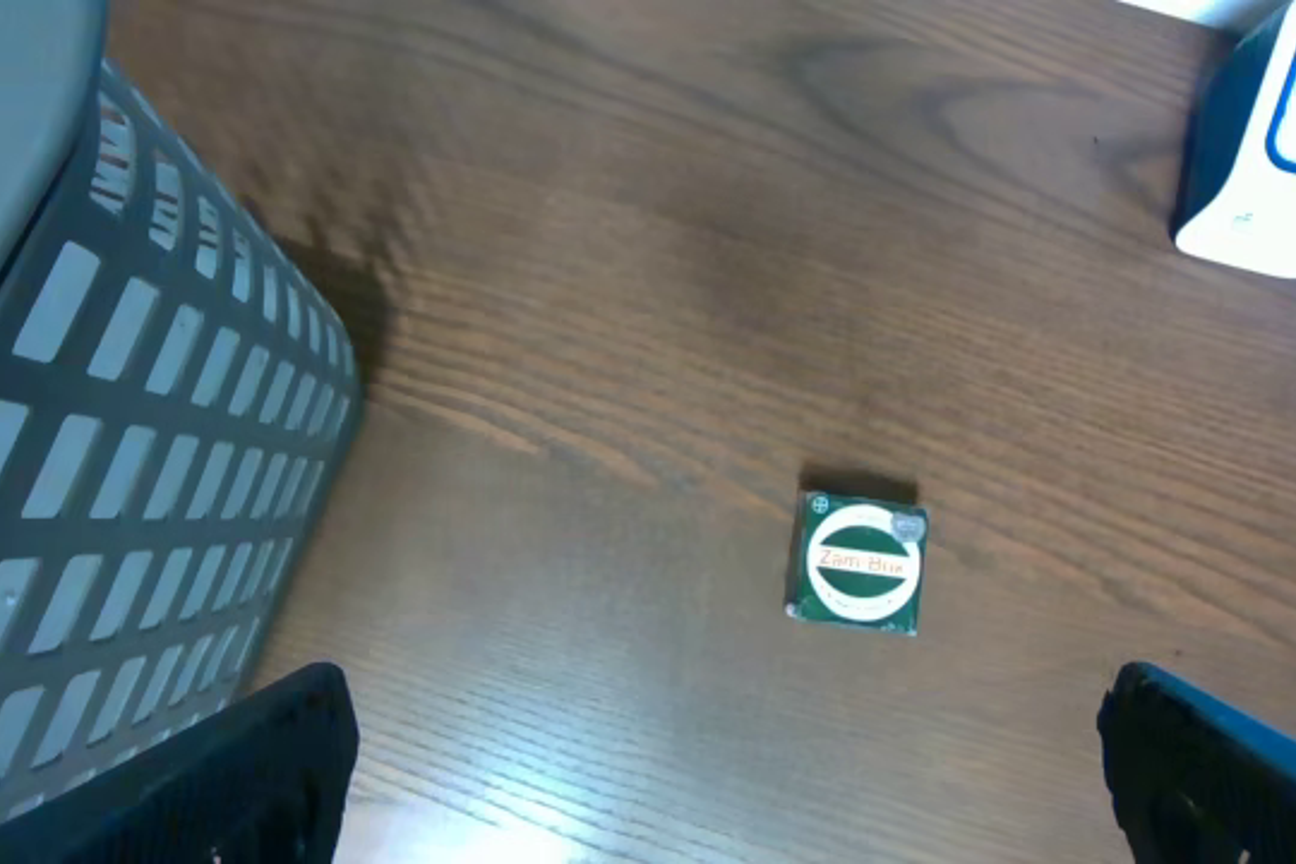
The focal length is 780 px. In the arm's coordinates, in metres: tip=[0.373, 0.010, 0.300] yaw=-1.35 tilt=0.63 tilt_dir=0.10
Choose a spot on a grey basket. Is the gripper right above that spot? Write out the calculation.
Grey basket: pixel (152, 375)
Spot straight below the gripper: (664, 600)
Offset right in the picture ≈ -0.142 m
Offset up in the picture ≈ 0.066 m
Picture right, in the arm's axes = (cos(yaw), sin(yaw)) = (cos(-1.35), sin(-1.35)) = (0.219, -0.976)
Picture up, in the arm's axes = (-sin(yaw), cos(yaw)) = (0.976, 0.219)
Move = offset right × picture right + offset up × picture up = -0.142 × (0.219, -0.976) + 0.066 × (0.976, 0.219) = (0.033, 0.153) m
Target = tip + move = (0.373, 0.010) + (0.033, 0.153) = (0.406, 0.163) m
Distance to move = √(0.033² + 0.153²) = 0.157 m
Lined up (within 0.02 m)? 0.157 ≥ 0.02, so no
